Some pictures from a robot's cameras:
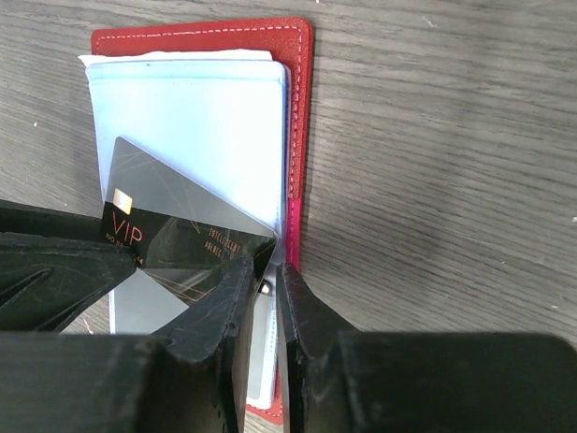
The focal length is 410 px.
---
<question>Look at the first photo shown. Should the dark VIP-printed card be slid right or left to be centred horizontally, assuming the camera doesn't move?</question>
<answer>right</answer>
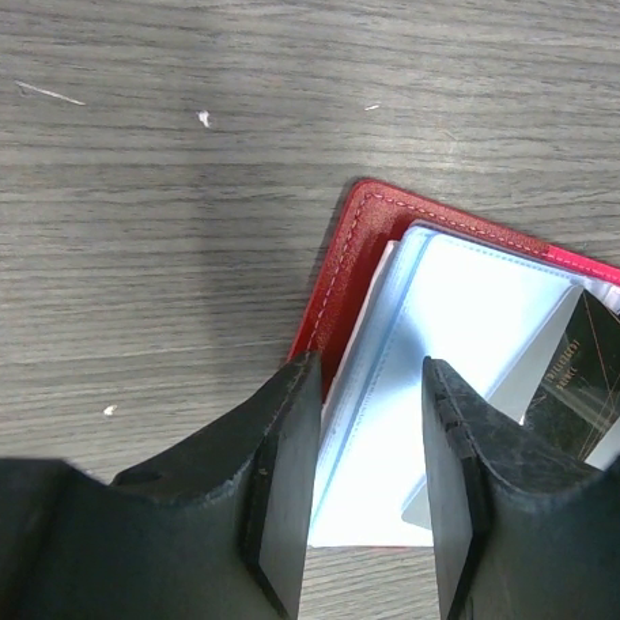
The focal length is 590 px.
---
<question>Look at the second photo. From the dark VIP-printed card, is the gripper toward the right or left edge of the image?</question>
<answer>left</answer>
